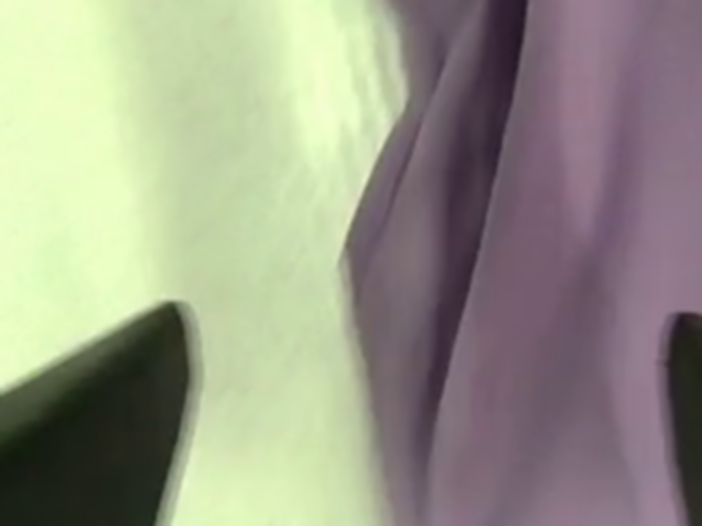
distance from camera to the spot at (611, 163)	190 millimeters
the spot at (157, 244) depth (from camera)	235 millimeters
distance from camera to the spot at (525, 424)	209 millimeters
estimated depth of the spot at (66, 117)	233 millimeters
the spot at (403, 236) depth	207 millimeters
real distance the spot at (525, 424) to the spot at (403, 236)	45 millimeters
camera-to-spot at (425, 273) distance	207 millimeters
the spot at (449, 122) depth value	197 millimeters
